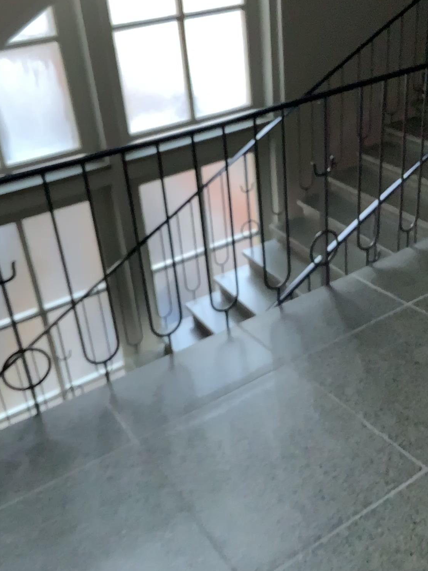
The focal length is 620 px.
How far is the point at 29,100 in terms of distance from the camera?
457 centimetres

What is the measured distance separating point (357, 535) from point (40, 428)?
117 cm

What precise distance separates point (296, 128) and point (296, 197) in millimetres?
303

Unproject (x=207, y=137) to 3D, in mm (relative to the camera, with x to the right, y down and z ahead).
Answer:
(-24, -562, 2327)

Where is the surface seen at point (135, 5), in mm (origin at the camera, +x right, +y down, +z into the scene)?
(-598, -2137, 4611)

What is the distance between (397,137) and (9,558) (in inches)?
91.7

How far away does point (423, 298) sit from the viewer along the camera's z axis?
9.14 ft

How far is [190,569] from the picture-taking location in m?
1.74

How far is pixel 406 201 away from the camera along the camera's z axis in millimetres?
3159

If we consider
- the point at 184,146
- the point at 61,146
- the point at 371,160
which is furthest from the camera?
the point at 61,146

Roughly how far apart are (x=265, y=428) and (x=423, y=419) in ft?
1.76

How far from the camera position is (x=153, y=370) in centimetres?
253

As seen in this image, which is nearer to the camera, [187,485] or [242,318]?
[187,485]

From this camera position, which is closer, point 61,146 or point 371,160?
point 371,160

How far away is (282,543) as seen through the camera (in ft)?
5.82

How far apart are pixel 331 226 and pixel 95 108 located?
8.53ft

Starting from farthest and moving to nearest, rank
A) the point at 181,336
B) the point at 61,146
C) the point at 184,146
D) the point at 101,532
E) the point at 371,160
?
the point at 61,146 → the point at 371,160 → the point at 181,336 → the point at 184,146 → the point at 101,532

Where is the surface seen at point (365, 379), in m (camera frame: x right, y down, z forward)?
(0.57, 0.35, 2.35)

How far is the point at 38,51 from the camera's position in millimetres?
4446

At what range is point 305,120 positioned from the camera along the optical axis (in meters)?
2.59

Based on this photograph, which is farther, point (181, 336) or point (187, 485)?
point (181, 336)

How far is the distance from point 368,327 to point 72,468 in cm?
132

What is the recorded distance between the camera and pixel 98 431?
225 cm
